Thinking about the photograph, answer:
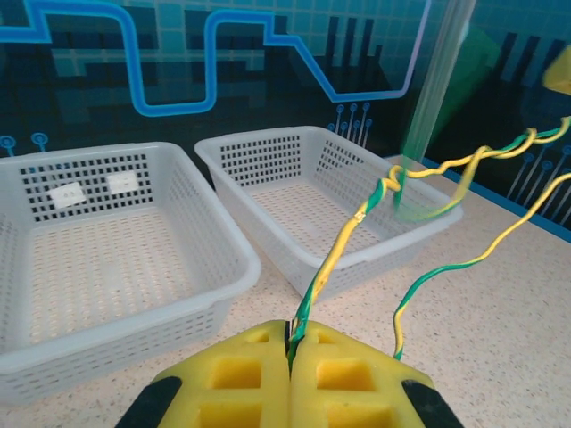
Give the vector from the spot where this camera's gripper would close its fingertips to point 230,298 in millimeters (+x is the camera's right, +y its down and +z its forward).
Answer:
(-52, 45, 231)

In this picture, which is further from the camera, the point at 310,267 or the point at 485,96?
the point at 485,96

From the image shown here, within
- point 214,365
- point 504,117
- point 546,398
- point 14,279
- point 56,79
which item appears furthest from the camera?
point 504,117

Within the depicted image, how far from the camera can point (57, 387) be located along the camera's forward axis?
303mm

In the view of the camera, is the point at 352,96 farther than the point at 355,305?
Yes

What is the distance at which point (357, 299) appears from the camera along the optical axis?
1.466ft

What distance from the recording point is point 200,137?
59.8 centimetres

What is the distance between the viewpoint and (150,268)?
0.451m

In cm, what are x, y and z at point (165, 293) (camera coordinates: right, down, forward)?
(-14.5, 9.7, 41.8)

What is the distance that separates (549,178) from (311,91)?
1.621 feet

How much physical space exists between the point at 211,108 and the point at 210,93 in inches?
0.98

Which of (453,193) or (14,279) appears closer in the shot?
(14,279)

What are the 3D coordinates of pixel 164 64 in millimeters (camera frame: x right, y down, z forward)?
(-179, -221, 511)

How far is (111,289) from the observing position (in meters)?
0.414

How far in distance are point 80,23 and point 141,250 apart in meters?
0.301

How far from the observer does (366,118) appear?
0.783 metres

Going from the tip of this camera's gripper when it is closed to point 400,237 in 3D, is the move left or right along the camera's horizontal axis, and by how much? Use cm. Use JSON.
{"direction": "right", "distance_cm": 12.8}

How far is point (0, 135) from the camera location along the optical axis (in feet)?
1.476

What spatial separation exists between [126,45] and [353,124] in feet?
1.566

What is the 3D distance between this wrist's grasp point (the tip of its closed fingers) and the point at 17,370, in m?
0.234

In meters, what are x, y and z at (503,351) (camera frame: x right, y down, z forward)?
(0.253, 0.160, 0.398)

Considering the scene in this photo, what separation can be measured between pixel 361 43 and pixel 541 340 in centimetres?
57.4

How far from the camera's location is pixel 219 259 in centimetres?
39.0

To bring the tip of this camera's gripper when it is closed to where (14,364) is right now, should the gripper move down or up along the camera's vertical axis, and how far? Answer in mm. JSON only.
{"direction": "down", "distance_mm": 65}

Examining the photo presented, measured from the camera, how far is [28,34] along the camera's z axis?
417 mm

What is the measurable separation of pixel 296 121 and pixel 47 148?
0.420 m

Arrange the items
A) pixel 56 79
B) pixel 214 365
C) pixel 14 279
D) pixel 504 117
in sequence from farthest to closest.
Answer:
pixel 504 117 > pixel 56 79 > pixel 14 279 > pixel 214 365
